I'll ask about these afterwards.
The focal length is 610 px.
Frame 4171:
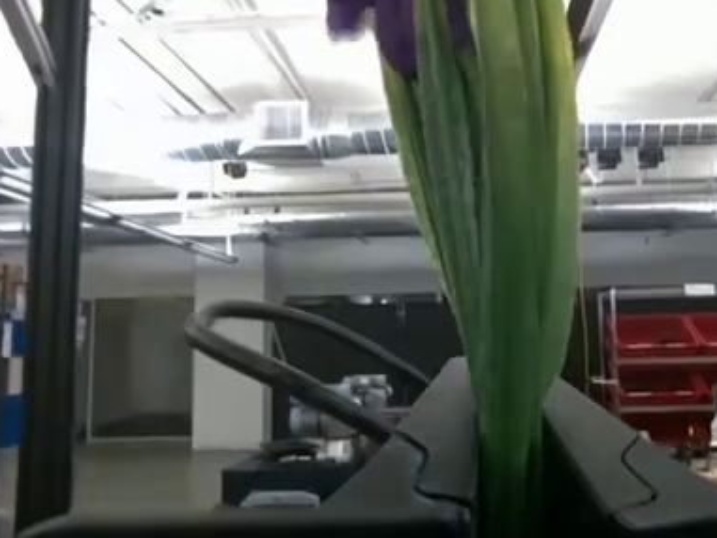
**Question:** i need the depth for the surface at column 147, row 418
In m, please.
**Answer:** about 5.40 m

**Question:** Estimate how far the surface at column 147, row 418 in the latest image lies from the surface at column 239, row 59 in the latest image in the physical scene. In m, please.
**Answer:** about 3.15 m

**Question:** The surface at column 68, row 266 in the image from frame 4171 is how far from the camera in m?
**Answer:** about 0.64 m

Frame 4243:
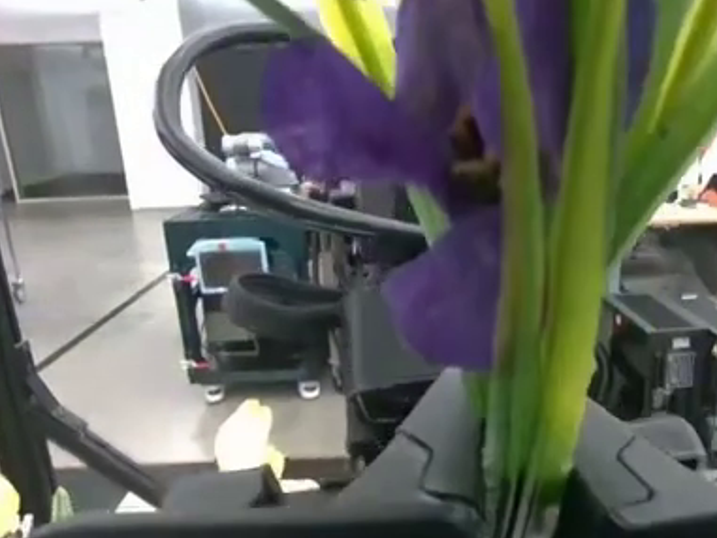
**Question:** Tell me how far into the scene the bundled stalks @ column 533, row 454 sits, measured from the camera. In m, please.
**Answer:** about 0.07 m

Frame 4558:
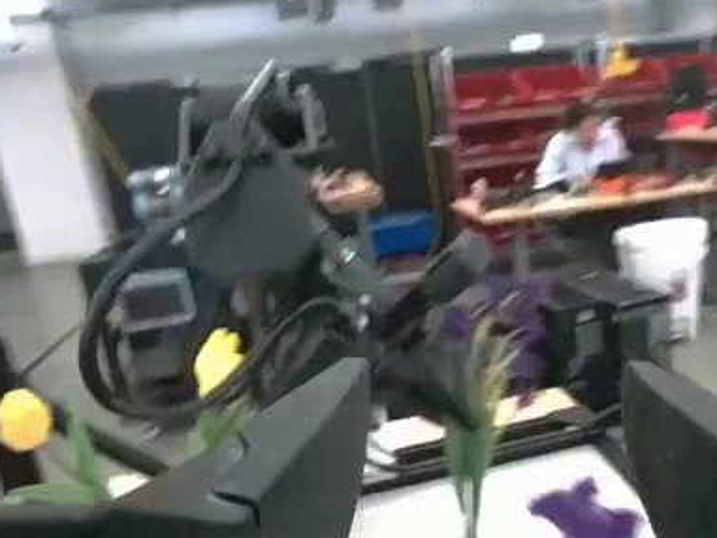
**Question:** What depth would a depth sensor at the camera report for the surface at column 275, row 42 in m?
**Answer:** about 4.81 m

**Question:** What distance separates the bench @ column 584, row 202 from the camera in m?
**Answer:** about 3.16 m

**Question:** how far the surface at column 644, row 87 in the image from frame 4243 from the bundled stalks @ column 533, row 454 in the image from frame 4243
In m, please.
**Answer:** about 0.04 m

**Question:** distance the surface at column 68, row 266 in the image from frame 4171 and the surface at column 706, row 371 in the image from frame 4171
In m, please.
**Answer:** about 4.27 m

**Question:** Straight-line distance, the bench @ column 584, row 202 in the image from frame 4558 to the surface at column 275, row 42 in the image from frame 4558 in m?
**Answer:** about 2.83 m

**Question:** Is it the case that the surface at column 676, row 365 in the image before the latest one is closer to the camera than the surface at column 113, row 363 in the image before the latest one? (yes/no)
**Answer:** yes

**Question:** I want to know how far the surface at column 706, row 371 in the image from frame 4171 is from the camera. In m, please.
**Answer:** about 3.89 m

